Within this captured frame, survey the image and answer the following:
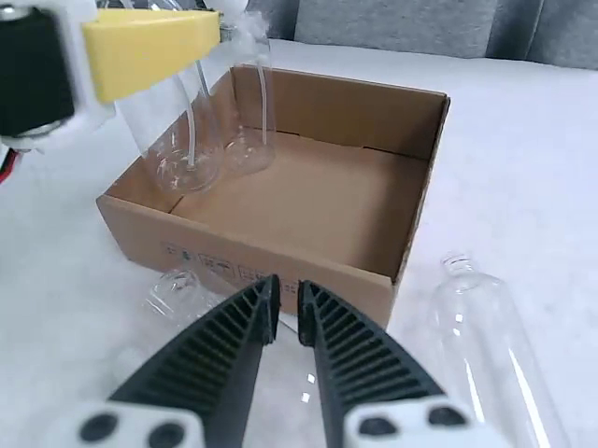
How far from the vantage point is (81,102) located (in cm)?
14.3

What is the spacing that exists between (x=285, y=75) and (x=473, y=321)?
0.673ft

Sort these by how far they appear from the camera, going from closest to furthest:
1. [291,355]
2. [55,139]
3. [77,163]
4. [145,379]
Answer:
[145,379]
[55,139]
[291,355]
[77,163]

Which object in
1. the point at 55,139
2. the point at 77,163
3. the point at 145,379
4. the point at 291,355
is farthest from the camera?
the point at 77,163

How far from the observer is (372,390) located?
3.38 inches

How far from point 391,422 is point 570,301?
0.218 meters

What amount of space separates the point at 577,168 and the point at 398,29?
0.230 metres

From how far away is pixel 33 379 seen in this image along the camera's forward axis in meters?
0.225

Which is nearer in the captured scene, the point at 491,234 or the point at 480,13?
the point at 491,234

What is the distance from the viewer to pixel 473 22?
417 millimetres

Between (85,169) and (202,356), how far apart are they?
0.914 feet

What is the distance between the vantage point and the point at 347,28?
45.2 centimetres

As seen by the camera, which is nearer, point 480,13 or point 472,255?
point 472,255

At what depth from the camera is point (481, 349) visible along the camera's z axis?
0.227 m

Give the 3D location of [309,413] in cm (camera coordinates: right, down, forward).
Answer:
(0.1, 9.5, 21.3)

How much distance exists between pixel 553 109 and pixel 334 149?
194mm

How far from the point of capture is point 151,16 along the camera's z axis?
0.152 m

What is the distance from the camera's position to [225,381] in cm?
8.9

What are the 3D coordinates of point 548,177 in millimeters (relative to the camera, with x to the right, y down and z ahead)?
(176, -34, 309)

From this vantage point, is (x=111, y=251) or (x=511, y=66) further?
(x=511, y=66)

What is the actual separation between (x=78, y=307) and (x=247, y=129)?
0.544ft

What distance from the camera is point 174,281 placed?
25.8 centimetres

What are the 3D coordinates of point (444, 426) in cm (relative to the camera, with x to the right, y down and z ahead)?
(2.4, 3.5, 7.4)
